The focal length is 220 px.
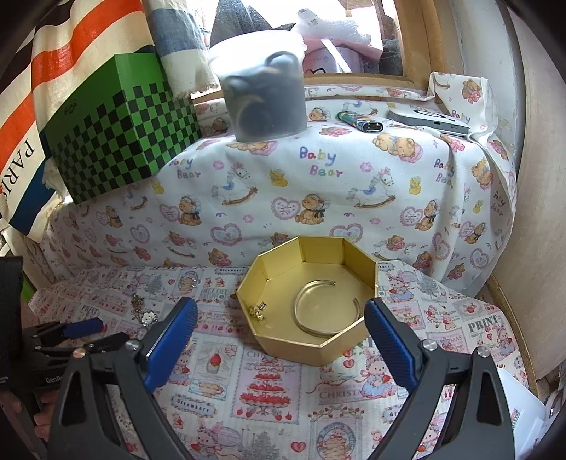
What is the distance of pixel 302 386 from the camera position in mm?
143

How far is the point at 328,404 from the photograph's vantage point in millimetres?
126

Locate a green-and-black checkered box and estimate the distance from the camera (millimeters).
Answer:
[120, 131], 140 millimeters

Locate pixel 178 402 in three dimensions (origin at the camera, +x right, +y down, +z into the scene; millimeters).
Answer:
(-91, 143, 133)

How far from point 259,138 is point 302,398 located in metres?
0.226

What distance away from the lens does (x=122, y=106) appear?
12.4cm

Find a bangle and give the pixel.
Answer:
[329, 308]

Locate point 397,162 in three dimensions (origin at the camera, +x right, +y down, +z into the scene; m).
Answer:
(0.102, -0.067, 0.163)

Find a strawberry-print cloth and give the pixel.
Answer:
(269,386)

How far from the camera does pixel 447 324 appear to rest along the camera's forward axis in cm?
16.5

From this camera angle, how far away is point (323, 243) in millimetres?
227

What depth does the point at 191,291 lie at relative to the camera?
24.3cm

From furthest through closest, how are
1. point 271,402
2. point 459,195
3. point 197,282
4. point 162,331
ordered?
point 197,282 → point 459,195 → point 271,402 → point 162,331

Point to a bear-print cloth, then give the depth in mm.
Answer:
(318, 184), 187 mm

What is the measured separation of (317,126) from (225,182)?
110 mm

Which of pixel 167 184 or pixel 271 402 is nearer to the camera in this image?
pixel 271 402

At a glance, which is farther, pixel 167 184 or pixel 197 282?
pixel 197 282

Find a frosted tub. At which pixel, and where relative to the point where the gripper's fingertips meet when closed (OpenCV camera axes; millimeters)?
(264, 88), offset (-16, -166, 25)

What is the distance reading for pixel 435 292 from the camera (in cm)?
20.0

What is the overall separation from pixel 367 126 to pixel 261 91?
0.099 meters

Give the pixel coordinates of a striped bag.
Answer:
(25, 106)

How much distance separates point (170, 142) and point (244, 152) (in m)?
0.097

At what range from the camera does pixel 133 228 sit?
24.6 cm
